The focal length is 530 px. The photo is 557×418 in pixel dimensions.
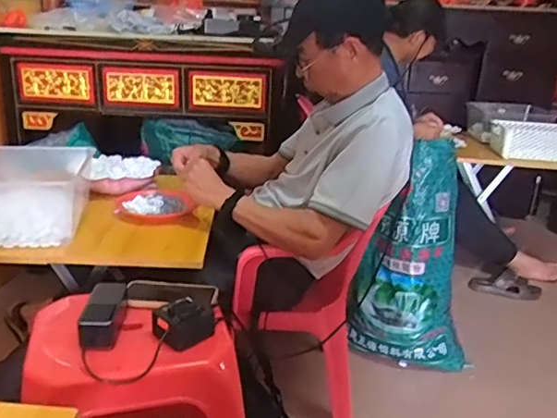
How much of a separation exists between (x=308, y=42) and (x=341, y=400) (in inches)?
32.73

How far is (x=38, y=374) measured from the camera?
2.499 feet

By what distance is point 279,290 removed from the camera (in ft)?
3.95

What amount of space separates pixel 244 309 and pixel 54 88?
102.7cm

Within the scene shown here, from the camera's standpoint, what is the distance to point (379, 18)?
1.05 m

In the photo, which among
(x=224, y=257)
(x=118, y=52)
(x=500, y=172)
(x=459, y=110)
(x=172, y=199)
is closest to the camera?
(x=224, y=257)

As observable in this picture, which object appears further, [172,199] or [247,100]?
[247,100]

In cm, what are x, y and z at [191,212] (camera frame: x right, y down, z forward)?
(-20.8, 0.8, 127.1)

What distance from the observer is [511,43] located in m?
2.34

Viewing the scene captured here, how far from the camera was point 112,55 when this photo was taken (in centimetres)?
162.5

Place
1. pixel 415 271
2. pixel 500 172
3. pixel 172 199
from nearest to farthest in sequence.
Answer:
pixel 172 199
pixel 415 271
pixel 500 172

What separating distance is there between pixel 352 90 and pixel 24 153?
75.0 cm

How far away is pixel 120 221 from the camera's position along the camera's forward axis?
114.5cm

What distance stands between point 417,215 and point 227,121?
27.47 inches

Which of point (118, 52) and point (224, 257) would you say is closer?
point (224, 257)

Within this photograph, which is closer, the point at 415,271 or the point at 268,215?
the point at 268,215

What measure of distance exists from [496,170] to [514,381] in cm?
72.2

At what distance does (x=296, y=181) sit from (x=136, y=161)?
485mm

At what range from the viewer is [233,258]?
1.17 m

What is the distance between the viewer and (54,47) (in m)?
1.62

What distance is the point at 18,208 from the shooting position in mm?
1069

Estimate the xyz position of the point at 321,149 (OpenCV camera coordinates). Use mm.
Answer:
(90, -123, 1108)

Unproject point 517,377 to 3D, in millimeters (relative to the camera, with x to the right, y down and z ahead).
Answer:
(715, 504, 1617)
